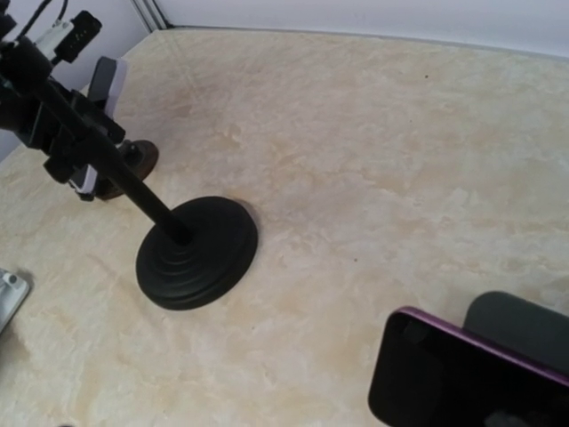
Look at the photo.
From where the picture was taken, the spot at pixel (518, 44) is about 442 mm away.
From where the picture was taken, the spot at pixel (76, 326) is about 385 mm away.
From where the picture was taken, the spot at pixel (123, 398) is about 317 mm away.
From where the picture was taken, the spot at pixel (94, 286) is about 412 mm away.
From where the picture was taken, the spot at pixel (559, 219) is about 287 mm away.
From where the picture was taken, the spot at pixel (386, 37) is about 536 mm away.
